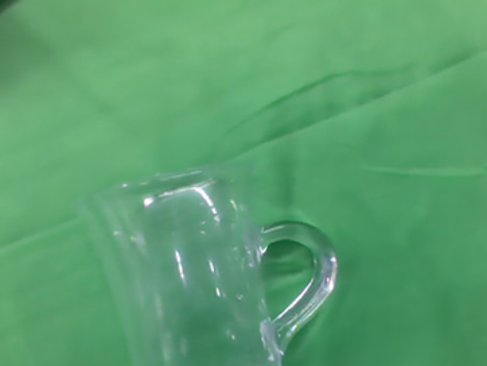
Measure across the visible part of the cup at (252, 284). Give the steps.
True size ≈ 12.9 cm
Opposite edges: (124, 327), (336, 257)
Size in pixels = √((336 − 124)² + (327 − 257)²) = 223 px
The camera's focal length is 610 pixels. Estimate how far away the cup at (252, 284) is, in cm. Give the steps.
Distance from the camera = focal length × true size / size in pixels = 610 × 12.9 / 223 = 35.3 cm
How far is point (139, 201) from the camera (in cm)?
35.1
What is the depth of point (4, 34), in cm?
36.0
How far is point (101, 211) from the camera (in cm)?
35.3
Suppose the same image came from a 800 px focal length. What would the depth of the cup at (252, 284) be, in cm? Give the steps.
Distance from the camera = focal length × true size / size in pixels = 800 × 12.9 / 223 = 46.3 cm
